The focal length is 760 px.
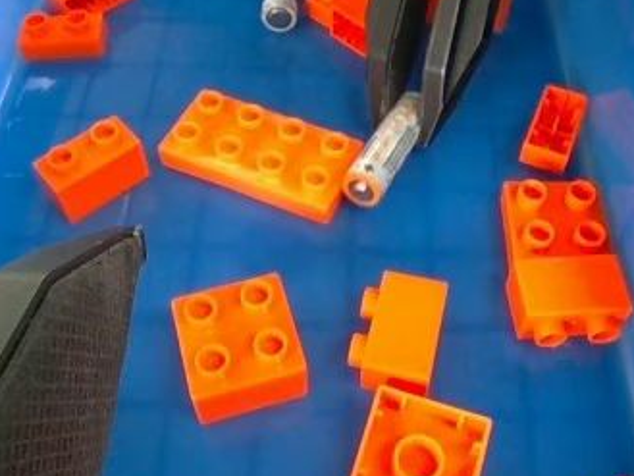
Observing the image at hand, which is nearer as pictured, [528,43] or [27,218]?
[27,218]

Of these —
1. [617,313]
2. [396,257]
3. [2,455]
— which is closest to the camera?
[2,455]

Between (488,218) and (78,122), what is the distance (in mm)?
145

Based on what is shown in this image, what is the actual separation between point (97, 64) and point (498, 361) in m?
0.178

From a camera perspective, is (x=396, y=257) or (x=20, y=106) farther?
(x=20, y=106)

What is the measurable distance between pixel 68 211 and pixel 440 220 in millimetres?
117

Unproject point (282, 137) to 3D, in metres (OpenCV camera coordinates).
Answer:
(-0.011, -0.033, 0.245)

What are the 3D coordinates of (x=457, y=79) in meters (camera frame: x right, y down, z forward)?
(0.045, -0.051, 0.241)

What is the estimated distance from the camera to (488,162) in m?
0.252

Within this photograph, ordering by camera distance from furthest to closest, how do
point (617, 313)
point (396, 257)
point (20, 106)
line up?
point (20, 106)
point (396, 257)
point (617, 313)

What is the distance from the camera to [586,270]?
21.4cm

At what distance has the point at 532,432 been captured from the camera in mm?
204

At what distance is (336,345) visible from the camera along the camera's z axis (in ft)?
0.722

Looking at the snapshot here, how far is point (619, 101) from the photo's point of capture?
0.733ft

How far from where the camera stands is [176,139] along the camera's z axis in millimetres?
246

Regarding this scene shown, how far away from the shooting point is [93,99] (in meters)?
0.272

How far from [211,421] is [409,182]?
9.9 cm

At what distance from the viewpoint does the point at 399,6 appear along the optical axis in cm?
24.5

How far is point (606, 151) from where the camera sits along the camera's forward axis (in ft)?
0.759

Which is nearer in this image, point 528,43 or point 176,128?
point 176,128

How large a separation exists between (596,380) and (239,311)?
101mm

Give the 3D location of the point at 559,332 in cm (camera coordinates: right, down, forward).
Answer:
(6.7, 2.6, 20.9)

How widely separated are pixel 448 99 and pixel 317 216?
5.7 centimetres
